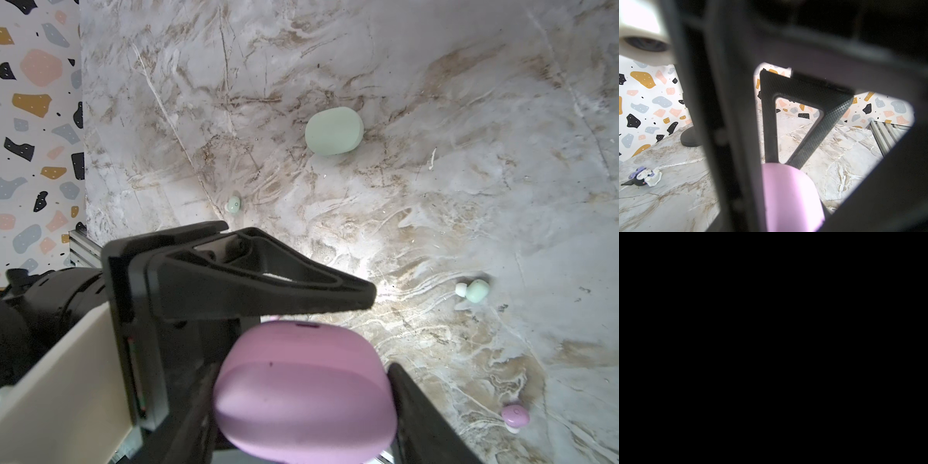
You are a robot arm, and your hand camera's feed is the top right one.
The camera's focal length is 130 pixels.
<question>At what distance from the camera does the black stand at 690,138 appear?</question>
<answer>43.2 centimetres</answer>
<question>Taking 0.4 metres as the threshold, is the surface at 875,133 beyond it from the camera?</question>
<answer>yes</answer>
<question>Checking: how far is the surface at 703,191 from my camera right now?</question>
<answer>29.2 centimetres</answer>
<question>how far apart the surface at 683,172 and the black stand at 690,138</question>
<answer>12.5 centimetres</answer>
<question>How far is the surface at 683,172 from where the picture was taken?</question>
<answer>33.5 centimetres</answer>
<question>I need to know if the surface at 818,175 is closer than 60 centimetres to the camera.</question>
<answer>yes</answer>
